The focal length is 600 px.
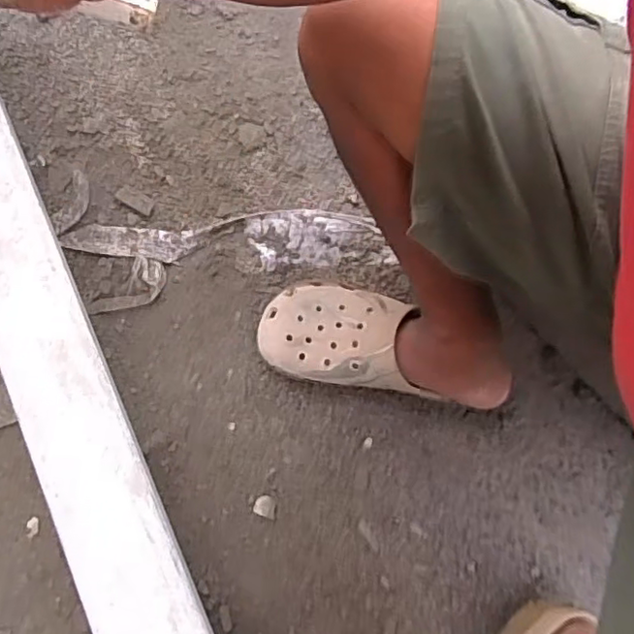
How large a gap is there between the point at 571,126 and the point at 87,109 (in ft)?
1.78

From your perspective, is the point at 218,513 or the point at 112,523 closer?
the point at 112,523

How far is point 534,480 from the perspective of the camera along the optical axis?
0.80m

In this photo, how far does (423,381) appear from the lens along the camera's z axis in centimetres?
69.4

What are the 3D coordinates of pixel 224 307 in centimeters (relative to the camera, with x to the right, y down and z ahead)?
(-11.5, -1.4, 72.2)

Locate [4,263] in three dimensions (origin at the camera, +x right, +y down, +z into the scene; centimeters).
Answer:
(-26.1, -4.4, 46.4)

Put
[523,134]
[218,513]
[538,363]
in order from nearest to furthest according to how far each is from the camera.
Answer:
1. [523,134]
2. [218,513]
3. [538,363]

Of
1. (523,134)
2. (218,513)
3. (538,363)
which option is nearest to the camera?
(523,134)

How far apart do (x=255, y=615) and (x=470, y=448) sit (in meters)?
0.30

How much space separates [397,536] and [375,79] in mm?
514

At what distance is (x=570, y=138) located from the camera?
0.46 metres

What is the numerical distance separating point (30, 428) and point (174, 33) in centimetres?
53.6

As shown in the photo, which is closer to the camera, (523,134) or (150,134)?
(523,134)

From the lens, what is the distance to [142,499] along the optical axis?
47.1cm

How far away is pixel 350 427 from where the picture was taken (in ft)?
2.43

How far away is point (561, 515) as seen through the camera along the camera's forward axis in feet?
2.62

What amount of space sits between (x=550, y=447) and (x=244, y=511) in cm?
36.6

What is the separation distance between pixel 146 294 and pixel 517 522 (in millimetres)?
494

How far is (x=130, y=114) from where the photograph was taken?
0.71 m

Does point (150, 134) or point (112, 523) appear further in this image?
point (150, 134)

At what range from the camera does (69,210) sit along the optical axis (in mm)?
683

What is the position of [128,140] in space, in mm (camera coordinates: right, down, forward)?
(-238, -223, 708)

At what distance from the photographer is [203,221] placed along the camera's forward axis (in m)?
0.72
